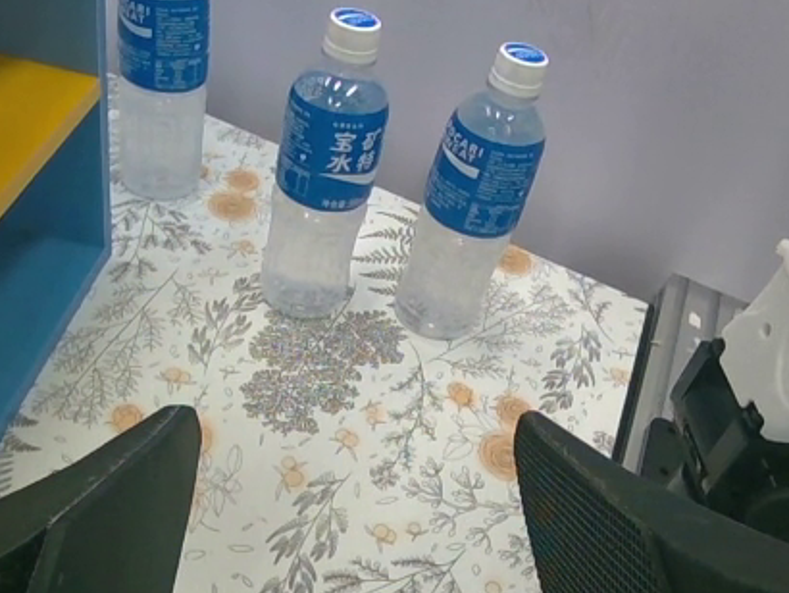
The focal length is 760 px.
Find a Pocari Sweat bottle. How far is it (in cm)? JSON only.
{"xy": [491, 149], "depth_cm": 45.3}
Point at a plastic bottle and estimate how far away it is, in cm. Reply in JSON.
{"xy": [166, 0], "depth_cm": 50.2}
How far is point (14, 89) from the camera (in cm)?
42.2
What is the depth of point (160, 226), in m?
0.587
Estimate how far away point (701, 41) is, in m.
0.554
